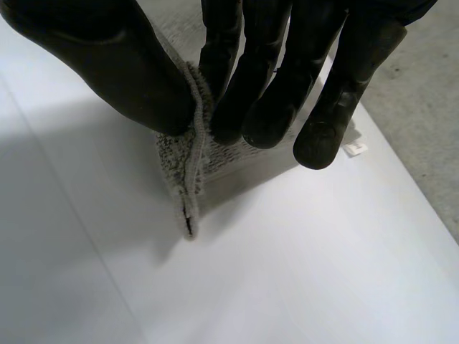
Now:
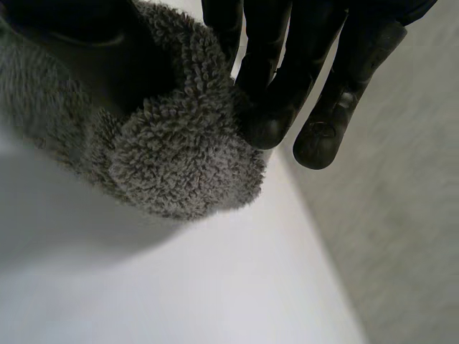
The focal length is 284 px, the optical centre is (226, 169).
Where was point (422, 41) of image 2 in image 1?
out of view
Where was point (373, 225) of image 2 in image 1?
out of view
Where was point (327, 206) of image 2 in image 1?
[417, 129]
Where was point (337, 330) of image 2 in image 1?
[451, 272]
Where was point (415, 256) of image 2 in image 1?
out of view
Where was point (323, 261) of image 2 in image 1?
[419, 195]
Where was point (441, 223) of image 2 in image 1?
out of view
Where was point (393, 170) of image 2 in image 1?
out of view
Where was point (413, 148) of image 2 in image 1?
out of view
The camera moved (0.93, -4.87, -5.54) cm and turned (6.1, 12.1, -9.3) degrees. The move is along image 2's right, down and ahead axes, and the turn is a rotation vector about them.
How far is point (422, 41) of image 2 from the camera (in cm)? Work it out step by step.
Same point in image 1: out of view, so can't triangulate
Depth ~ 50.8 cm
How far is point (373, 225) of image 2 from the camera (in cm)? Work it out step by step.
Same point in image 1: out of view, so can't triangulate
Depth ~ 57.4 cm
